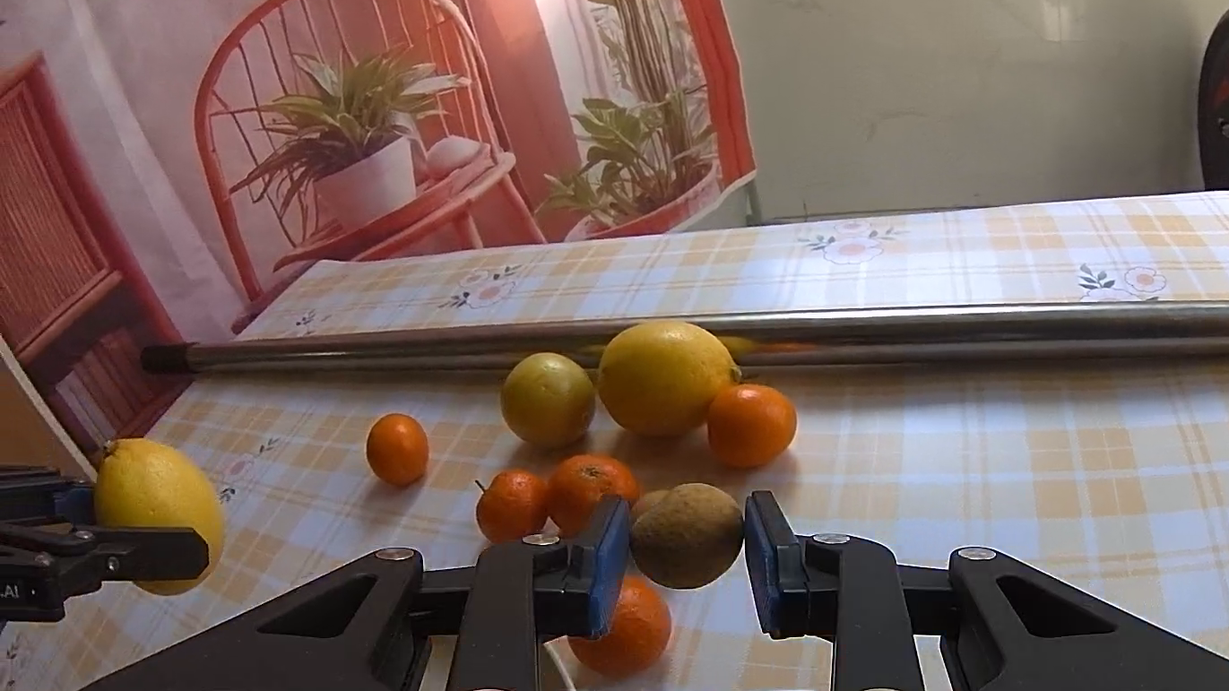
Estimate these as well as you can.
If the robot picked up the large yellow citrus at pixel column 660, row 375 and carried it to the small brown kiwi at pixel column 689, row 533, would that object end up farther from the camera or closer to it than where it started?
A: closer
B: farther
A: closer
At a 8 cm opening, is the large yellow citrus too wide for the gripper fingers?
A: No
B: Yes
A: No
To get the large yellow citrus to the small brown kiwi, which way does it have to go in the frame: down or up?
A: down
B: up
A: down
